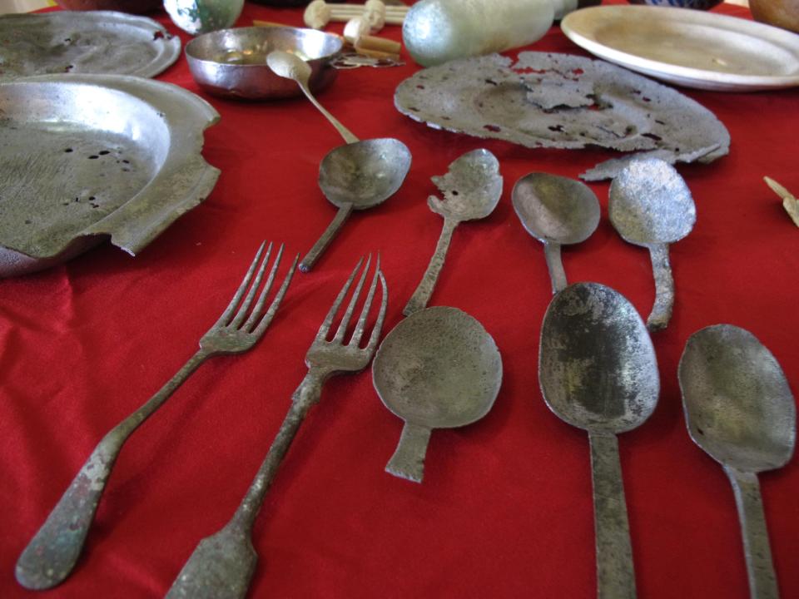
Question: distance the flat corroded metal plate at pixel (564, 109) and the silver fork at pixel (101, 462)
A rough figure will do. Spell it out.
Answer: Thirty-nine centimetres.

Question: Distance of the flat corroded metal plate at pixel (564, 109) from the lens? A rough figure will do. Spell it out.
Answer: Fifty-two centimetres.

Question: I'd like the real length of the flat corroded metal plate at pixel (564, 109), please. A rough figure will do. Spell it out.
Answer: Twenty-four centimetres.

